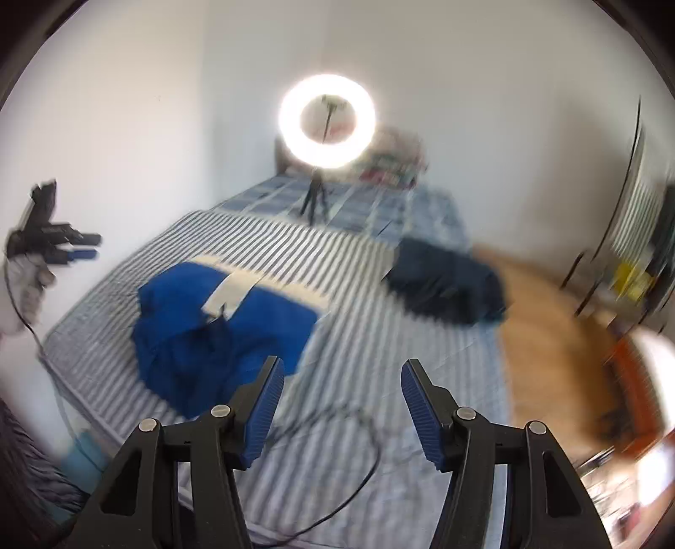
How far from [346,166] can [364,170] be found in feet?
0.318

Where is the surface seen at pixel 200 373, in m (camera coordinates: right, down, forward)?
(-0.199, 0.115, 0.327)

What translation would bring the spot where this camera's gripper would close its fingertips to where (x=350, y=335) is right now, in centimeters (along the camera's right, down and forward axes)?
(2.4, 4.3, 37.0)

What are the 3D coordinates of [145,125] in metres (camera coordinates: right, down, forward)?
(-0.546, -0.479, 0.470)

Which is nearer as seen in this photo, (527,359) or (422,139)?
(527,359)

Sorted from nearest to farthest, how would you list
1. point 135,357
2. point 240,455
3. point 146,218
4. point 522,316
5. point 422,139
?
point 240,455, point 135,357, point 146,218, point 522,316, point 422,139

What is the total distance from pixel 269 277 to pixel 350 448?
41.6 cm

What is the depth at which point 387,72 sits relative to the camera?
120.5 cm

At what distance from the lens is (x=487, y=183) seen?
1.478 meters

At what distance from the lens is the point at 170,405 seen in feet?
1.053

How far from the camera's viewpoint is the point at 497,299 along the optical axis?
54.7 cm

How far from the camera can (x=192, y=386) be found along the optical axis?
0.319 m

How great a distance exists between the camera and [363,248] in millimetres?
763

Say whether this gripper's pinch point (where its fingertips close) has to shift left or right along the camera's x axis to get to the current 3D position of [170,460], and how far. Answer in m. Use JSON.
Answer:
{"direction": "left", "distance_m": 0.056}

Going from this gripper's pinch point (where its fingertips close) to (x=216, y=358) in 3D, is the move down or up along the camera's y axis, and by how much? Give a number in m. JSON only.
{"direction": "down", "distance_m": 0.057}

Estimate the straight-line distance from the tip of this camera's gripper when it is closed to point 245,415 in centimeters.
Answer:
6.3

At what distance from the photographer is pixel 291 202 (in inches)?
39.68

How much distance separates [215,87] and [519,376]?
1.629 metres

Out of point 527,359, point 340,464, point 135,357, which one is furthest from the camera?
point 527,359

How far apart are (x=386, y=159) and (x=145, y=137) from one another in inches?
41.71

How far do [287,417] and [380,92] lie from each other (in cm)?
180.5

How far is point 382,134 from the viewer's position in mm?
1113

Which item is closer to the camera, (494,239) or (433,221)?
(433,221)

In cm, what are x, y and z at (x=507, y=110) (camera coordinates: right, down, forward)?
(110.3, -118.8, 110.7)

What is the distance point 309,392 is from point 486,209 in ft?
5.935

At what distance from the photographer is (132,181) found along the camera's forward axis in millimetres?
519
